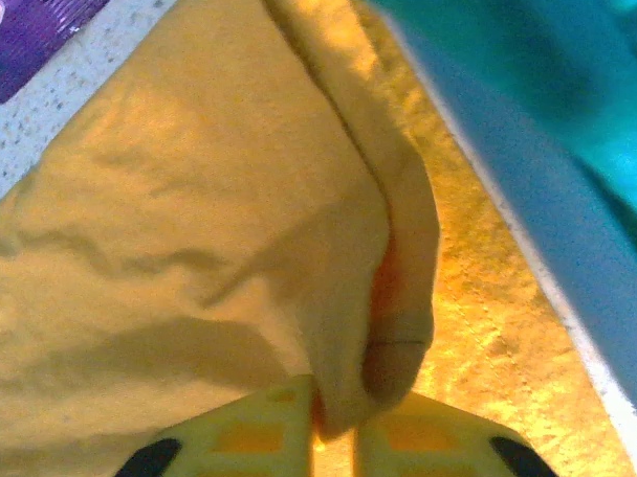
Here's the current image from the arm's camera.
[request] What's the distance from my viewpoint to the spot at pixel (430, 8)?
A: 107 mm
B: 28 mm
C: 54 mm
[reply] A
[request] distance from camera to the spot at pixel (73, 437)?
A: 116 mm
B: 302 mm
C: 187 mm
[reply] C
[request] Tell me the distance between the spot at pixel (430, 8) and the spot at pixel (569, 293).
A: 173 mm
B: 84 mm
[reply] B
